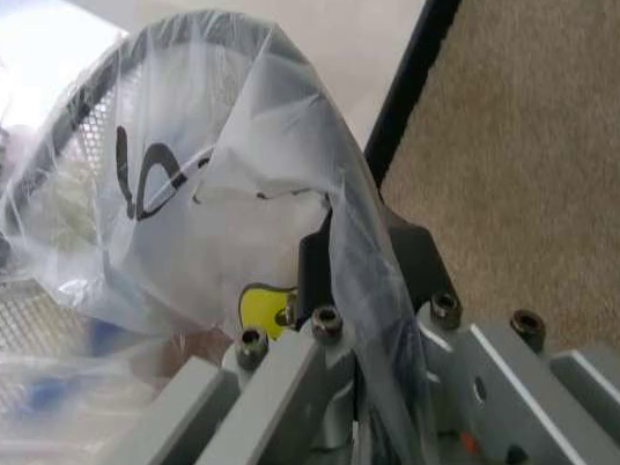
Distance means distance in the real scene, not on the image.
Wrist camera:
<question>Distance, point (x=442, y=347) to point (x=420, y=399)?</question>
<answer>roughly 0.4 inches</answer>
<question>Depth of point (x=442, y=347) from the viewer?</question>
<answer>roughly 3.5 inches</answer>
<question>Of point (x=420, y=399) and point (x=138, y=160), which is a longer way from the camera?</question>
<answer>point (x=138, y=160)</answer>
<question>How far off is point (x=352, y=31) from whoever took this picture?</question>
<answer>roughly 17.5 inches</answer>
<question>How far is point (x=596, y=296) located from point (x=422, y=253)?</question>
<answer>roughly 12.7 inches</answer>
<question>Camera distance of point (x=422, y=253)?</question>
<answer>roughly 4.4 inches</answer>
